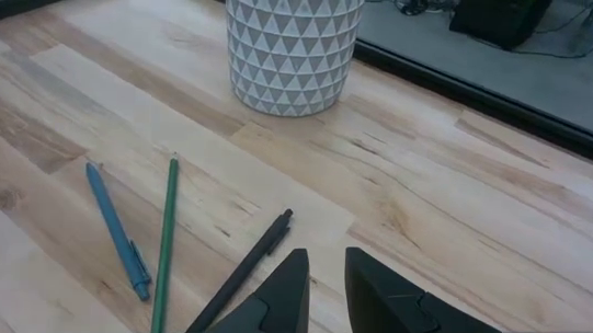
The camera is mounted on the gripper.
### To make the centring error on the blue pen seen at (129, 253) worse, should the camera be rotated left or right?
right

### Which way would a fan aimed from the black pen seen at (277, 230) at the blue pen seen at (129, 253) push the air, right or left as seen by the camera?
left

